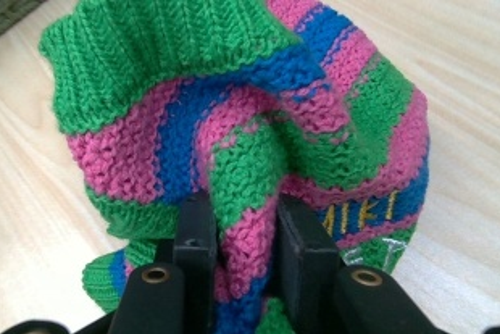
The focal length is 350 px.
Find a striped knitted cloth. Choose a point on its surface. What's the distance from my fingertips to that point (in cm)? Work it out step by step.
Where the fingertips would meet: at (233, 214), depth ≈ 11.2 cm
Striped knitted cloth: at (236, 99), depth ≈ 8.9 cm
Forward = object depth - fingertip depth = 8.9 - 11.2 = -2.3 cm
Right of the fingertips ≈ -0.1 cm
Down from the fingertips ≈ -3.1 cm
Straight-line distance = √(forward² + right² + down²) = √((-2.3)² + (-0.1)² + (-3.1)²) = 3.9 cm
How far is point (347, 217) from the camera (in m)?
0.105
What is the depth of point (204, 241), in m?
0.075
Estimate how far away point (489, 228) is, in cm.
15.4
